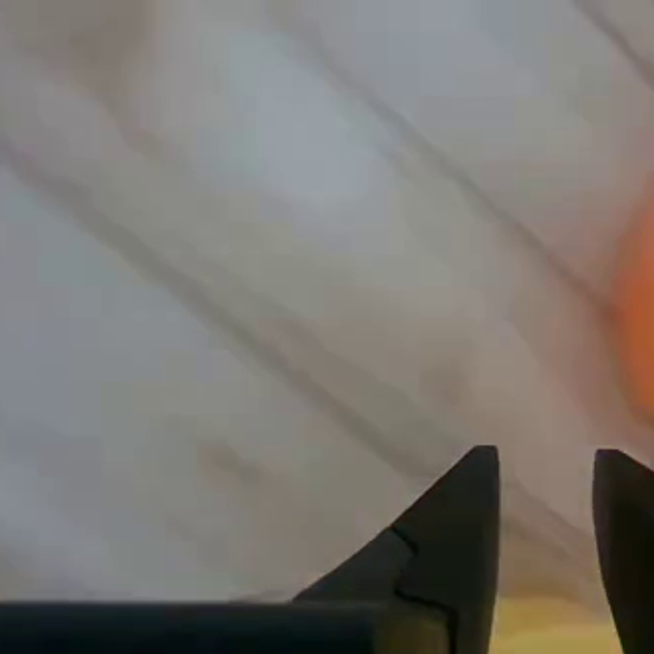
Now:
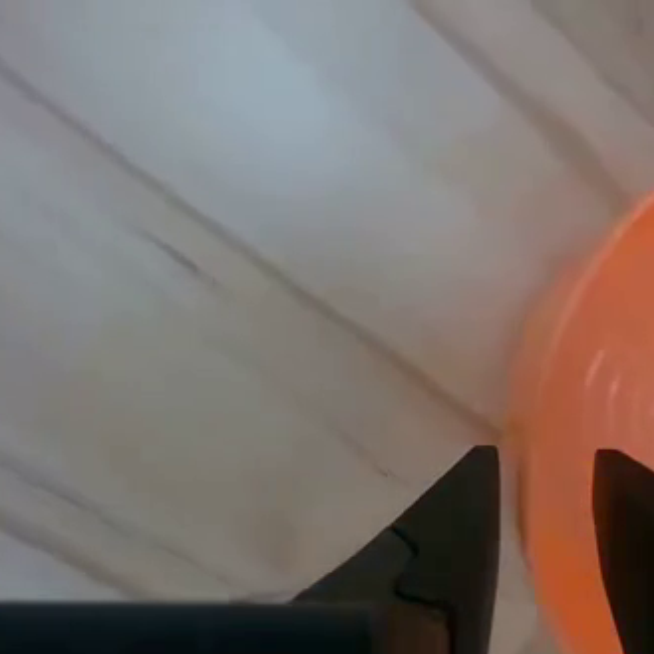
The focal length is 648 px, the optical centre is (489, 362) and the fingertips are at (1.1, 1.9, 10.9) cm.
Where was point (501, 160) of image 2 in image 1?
[614, 97]
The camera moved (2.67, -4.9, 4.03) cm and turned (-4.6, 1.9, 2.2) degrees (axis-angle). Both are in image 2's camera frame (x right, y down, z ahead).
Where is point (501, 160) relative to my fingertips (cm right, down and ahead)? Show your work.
Same point in image 1: (614, 97)
Lens distortion: small
Without the rotation = (614, 97) rotated by (4.6, -1.9, -2.2) degrees = (585, 31)
Shift in y = 31 − 160 = -129 px
Pixels from centre = 31 − 362 = -331 px
Depth = (focal length × move down − pixels from centre × move ahead) / shift = (648 × (-4.9) − (-331) × 4.03) / (-129) = (-3175.2 − (-1333.93)) / (-129) = -1841.27 / (-129) = 14.3 cm
Right of the camera = (x − centre x) × depth / focal length = (501 − 489) × 14.3 / 648 = 0.3 cm
Down from the camera = (y − centre y) × depth / focal length = (160 − 362) × 14.3 / 648 = -4.5 cm
From the fingertips = (right, down, depth) − fingertips = (0.3, -4.5, 14.3) − (1.1, 1.9, 10.9) = (-0.8, -6.4, 3.4) cm
Between the fingers? no
